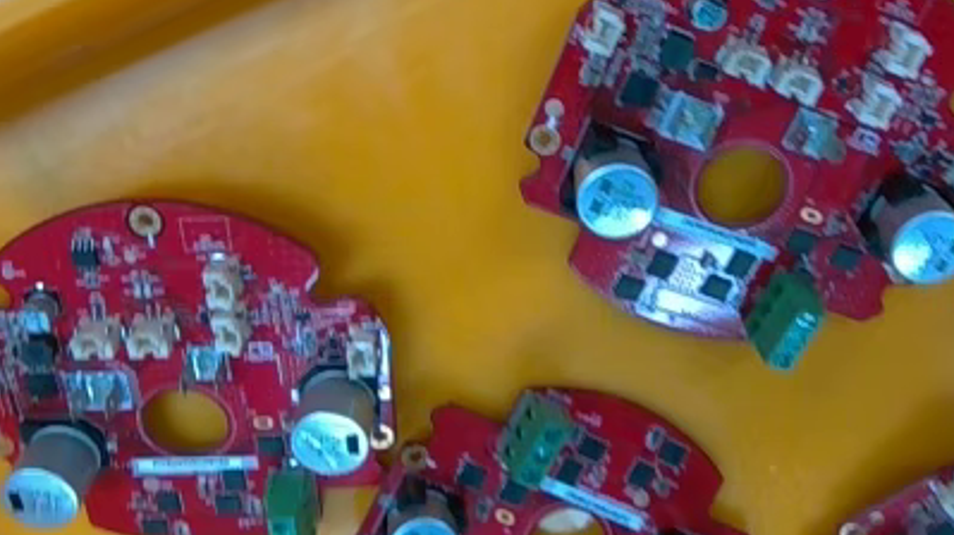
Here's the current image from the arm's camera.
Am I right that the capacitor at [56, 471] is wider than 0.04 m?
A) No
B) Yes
A
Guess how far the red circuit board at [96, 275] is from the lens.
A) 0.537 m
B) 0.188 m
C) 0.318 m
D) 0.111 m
B
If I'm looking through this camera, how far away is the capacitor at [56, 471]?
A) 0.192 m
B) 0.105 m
A
